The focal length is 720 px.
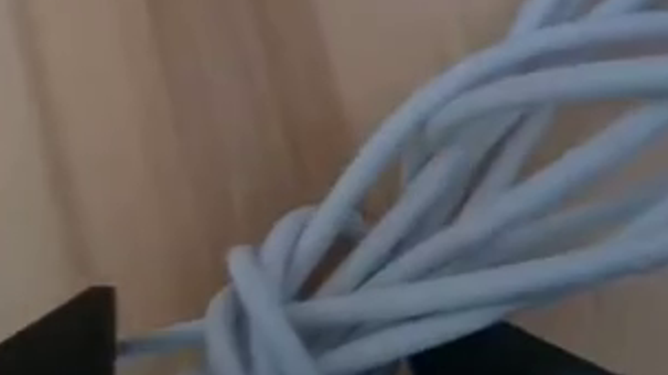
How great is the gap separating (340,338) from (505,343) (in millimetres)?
20

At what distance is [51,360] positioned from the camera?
0.242ft

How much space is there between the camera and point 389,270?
9.0 cm

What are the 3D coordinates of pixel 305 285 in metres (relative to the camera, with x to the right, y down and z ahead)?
(-0.004, 0.013, 0.095)

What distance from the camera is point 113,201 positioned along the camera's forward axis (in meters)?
0.115

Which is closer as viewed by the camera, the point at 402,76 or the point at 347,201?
the point at 347,201

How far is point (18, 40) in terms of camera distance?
116 mm

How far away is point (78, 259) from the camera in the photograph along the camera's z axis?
0.378ft

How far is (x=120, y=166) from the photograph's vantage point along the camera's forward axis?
0.378 ft

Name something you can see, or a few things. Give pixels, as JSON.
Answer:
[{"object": "pale blue-grey cable", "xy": [541, 133]}]

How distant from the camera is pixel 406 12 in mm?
117

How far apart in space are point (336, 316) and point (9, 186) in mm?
64

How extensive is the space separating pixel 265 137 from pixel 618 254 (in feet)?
0.179

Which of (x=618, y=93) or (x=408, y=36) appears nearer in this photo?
(x=618, y=93)

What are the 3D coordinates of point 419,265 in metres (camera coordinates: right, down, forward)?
(0.010, 0.010, 0.090)

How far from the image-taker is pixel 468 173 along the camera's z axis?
0.094 metres

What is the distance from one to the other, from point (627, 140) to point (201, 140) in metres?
0.061
